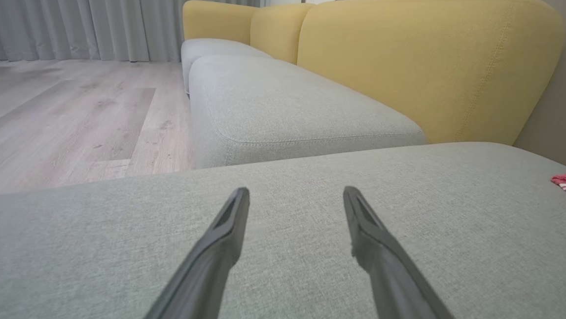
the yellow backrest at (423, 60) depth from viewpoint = 0.67 m
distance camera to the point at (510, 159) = 0.38 m
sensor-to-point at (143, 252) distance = 0.16 m
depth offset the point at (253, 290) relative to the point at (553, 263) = -0.03 m
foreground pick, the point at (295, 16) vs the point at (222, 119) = the point at (222, 119)
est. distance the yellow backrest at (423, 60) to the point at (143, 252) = 0.79 m
